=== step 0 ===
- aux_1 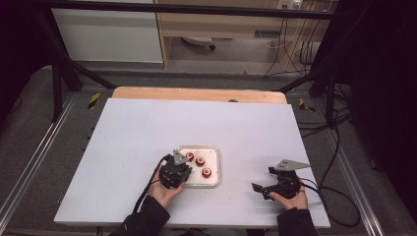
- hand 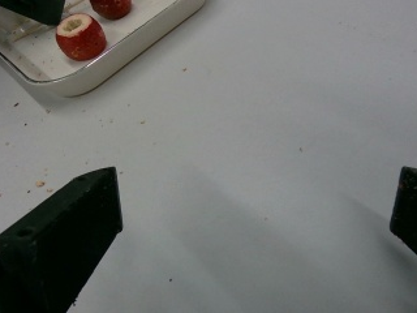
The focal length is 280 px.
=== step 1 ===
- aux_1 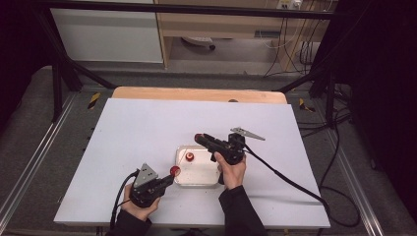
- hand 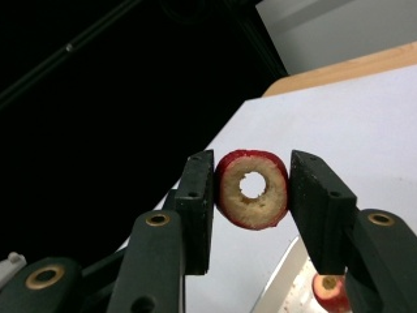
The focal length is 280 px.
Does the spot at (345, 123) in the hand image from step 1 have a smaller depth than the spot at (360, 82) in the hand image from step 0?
no
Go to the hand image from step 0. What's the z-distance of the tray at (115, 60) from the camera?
18.1cm
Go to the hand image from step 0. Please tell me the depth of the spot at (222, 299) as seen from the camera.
10.1cm
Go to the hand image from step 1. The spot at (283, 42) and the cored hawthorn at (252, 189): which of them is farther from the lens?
the spot at (283, 42)
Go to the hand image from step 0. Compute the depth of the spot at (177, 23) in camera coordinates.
20.0cm
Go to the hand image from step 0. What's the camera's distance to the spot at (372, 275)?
9.3cm
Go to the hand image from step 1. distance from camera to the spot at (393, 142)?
25.9cm
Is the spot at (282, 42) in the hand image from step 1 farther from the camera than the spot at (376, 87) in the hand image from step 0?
yes
